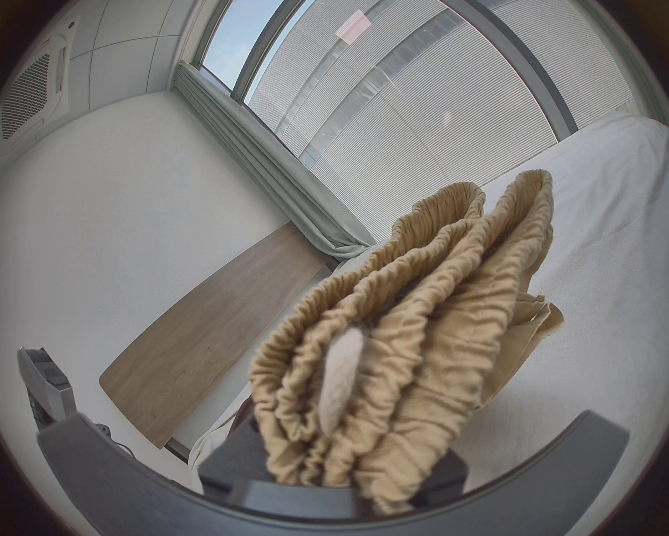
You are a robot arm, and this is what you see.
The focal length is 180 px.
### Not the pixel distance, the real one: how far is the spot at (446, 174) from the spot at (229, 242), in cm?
Approximately 127.3 cm.

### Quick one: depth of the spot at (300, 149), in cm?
Approximately 116.0 cm.

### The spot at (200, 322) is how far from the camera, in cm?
Approximately 71.4 cm.

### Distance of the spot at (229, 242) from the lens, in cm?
Approximately 98.1 cm.

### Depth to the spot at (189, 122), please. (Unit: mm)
Approximately 1066 mm.

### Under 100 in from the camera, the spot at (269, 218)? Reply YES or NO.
YES.

